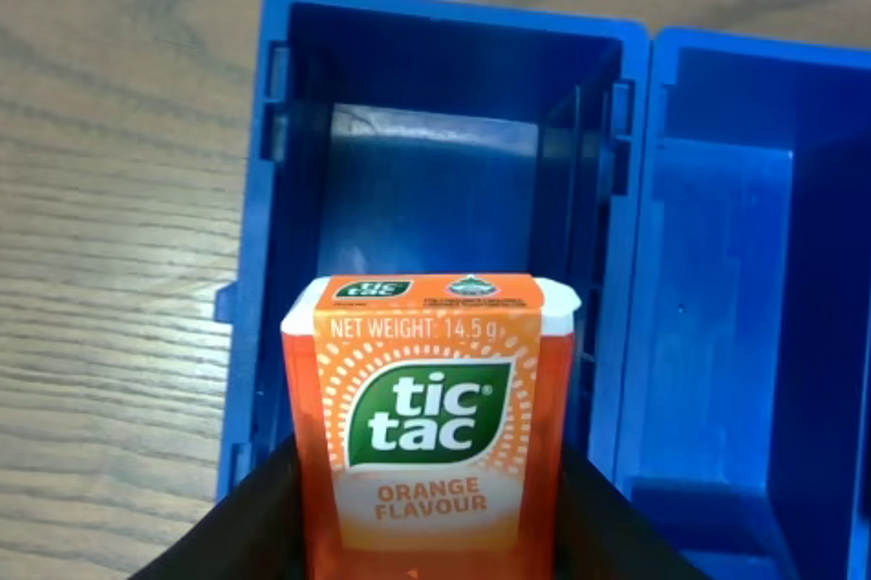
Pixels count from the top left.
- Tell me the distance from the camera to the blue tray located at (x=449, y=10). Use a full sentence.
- Seen from the camera, the blue tray located at (x=449, y=10) lies at a depth of 14.8 cm.
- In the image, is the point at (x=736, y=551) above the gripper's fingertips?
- No.
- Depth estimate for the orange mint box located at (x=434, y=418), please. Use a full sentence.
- The camera sees the orange mint box located at (x=434, y=418) at a depth of 7.7 cm.
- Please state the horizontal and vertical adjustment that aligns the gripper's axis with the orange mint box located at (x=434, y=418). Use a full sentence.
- The gripper is lined up with the orange mint box located at (x=434, y=418) once it moves 0.3 cm to the right and 2.2 cm up.
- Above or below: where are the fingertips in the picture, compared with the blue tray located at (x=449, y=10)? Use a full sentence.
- In the picture, the fingertips are below the blue tray located at (x=449, y=10).
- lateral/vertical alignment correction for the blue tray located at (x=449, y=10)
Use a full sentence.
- To aim the arm at the blue tray located at (x=449, y=10), jog it 0.2 cm to the right and 6.3 cm up.
